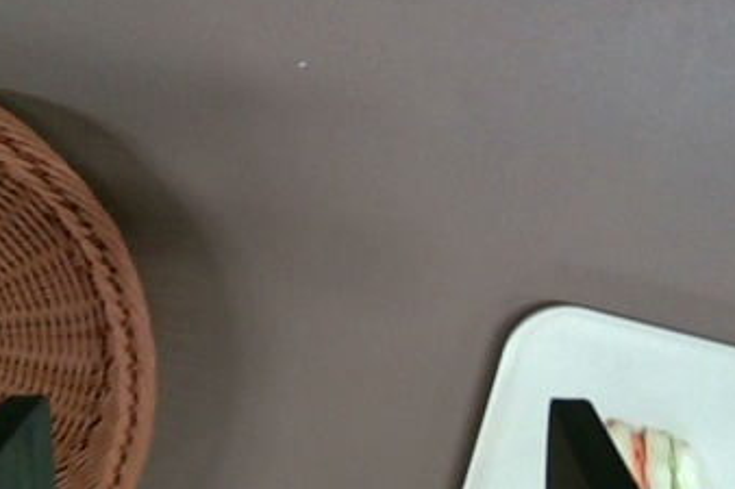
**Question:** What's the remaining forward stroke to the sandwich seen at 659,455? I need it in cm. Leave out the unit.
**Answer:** 26.2

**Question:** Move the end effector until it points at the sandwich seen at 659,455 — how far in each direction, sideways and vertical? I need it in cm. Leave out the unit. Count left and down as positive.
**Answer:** (-16.9, 16.4)

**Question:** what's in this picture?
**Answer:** a woven basket and a white tray with a small sandwich-like item on it sit on a plain grey-brown surface, with dark gripper fingers at the bottom edge.

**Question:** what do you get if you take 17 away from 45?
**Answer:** 45 minus 17 is 28.

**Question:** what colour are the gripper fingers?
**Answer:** very dark, almost black

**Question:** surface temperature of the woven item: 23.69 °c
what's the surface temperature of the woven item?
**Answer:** it's 23.69 °c.

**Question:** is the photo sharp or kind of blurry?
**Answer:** a bit soft and grainy

